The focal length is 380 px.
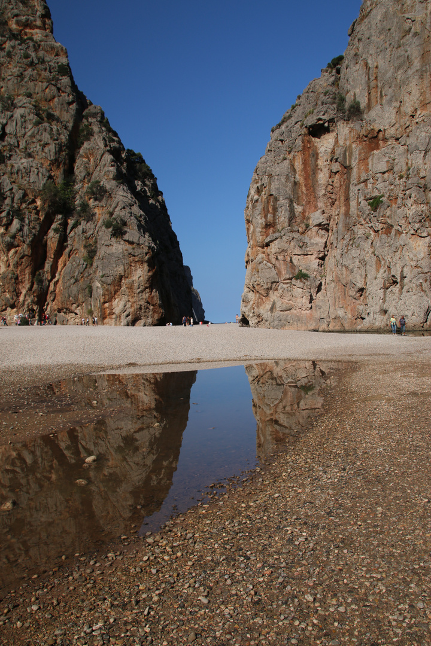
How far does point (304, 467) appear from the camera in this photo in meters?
6.14

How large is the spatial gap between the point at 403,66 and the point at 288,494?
39356 mm

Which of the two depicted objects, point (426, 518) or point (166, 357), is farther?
point (166, 357)

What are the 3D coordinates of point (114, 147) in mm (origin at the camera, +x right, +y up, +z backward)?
(-13081, 22786, -49594)

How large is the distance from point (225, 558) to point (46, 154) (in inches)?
2053

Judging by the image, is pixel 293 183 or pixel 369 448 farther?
pixel 293 183

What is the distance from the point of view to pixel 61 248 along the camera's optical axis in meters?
46.6

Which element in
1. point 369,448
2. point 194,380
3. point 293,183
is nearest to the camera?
point 369,448

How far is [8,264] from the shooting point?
43.6 metres

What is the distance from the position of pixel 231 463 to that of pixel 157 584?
3.24 meters

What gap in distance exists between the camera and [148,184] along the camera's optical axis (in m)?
65.7

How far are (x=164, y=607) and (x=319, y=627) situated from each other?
51.0 inches

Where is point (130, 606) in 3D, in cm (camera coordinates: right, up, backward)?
(-73, -246, -332)

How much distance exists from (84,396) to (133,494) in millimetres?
7031

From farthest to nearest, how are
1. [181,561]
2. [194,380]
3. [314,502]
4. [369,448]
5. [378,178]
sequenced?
[378,178]
[194,380]
[369,448]
[314,502]
[181,561]

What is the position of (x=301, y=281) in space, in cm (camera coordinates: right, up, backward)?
(845, 406, -3734)

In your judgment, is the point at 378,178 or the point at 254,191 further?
the point at 254,191

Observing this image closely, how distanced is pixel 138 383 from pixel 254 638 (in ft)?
38.8

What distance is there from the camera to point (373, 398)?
1018 centimetres

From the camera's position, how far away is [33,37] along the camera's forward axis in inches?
1978

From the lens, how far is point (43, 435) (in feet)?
27.6

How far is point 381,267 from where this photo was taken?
32719 mm

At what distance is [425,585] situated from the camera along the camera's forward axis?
3307 mm
